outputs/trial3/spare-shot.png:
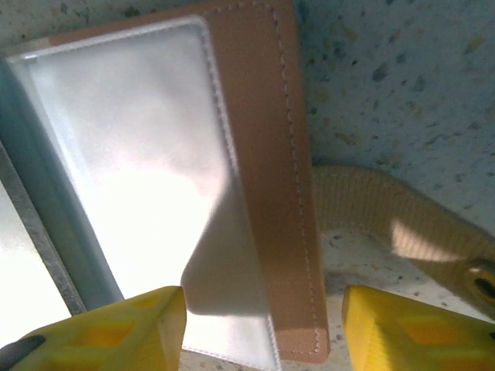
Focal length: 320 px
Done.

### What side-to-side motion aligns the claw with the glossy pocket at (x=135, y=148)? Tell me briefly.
Roughly 3.4 cm to the left.

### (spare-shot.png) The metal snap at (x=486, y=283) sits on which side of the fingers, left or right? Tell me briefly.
Hmm, right.

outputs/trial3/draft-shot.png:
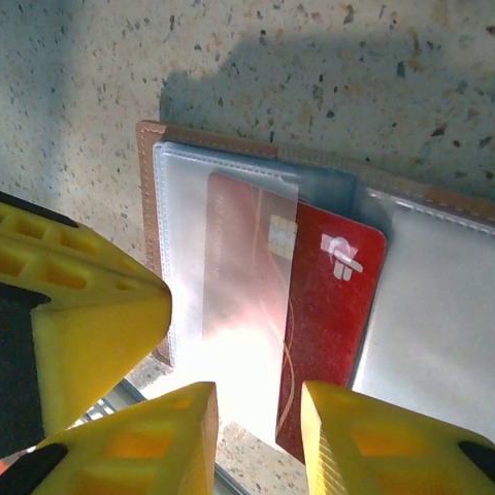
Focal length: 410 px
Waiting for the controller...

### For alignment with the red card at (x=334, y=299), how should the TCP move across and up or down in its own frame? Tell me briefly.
Move 1.9 cm to the right and 1.7 cm up.

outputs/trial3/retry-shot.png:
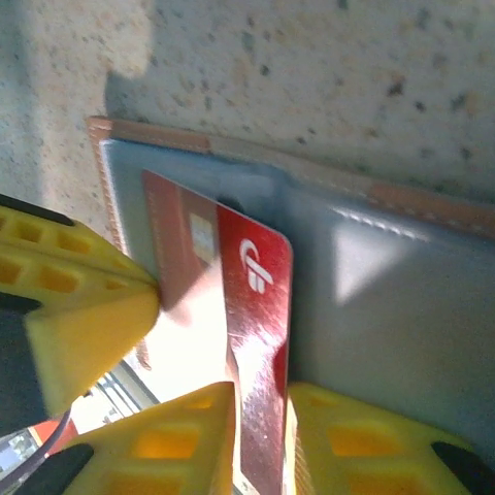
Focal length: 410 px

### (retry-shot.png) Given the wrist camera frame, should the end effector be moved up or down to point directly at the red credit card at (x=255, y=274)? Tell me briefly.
I'd say up.

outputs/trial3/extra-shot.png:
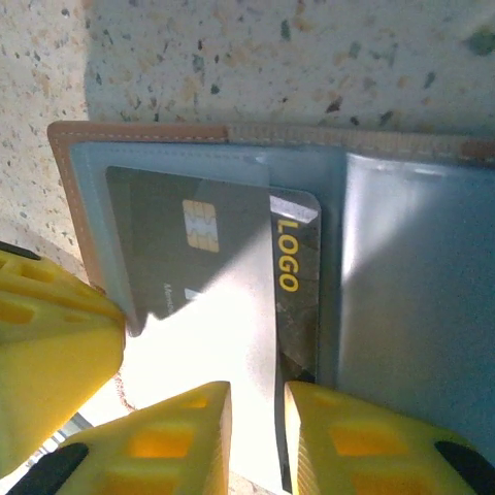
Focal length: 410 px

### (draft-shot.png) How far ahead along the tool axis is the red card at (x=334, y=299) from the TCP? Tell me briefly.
1.7 cm ahead.

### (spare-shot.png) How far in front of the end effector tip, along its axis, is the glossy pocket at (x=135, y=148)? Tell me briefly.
Roughly 1.2 cm ahead of the tips.

